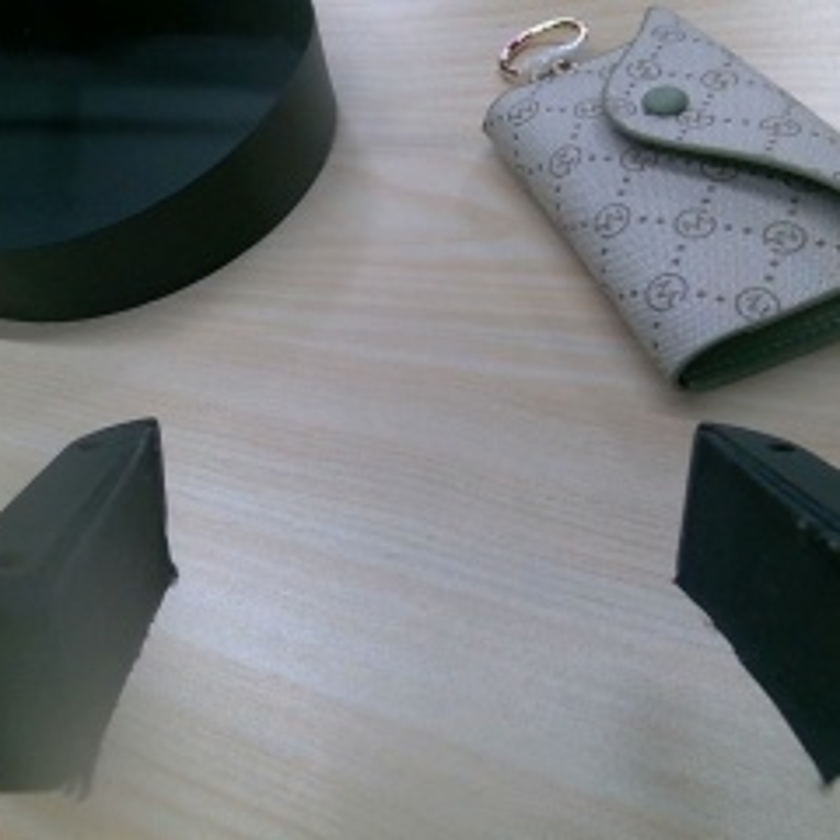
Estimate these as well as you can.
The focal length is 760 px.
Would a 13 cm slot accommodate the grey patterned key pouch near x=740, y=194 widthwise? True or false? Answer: True
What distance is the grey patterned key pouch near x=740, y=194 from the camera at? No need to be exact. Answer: It's 17 cm away.
